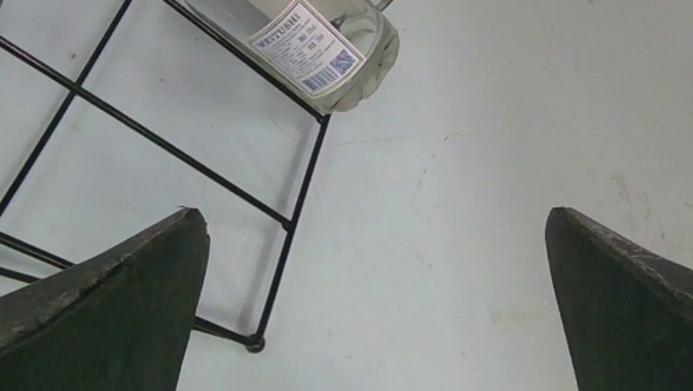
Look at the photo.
(1) From where the camera stands, is the rack at pixel x=68, y=84 or the surface at x=616, y=94 closer?
Solution: rack at pixel x=68, y=84
(2) The surface at x=613, y=154 is how far from the surface at x=206, y=2 in centimeters? A rough figure will do.
Solution: 33
(3) Estimate the depth separation of the surface at x=502, y=123 relative to the surface at x=206, y=2. Give it in centimeters. A rough figure will do.
Solution: 10
(4) Taking depth into account, what's the distance between the rack at pixel x=68, y=84 and the surface at x=616, y=94 in centimeters? A rough figure will do.
Solution: 41
(5) Depth to the surface at x=501, y=53, please. Give it in centimeters. A rough figure will do.
Solution: 50
(6) How far apart, point to point, are the surface at x=275, y=60 and the surface at x=502, y=123 in centimeters? A rough figure will do.
Solution: 19
(7) Quick one: depth of the surface at x=275, y=60 in centimeters? A rough figure will do.
Solution: 38
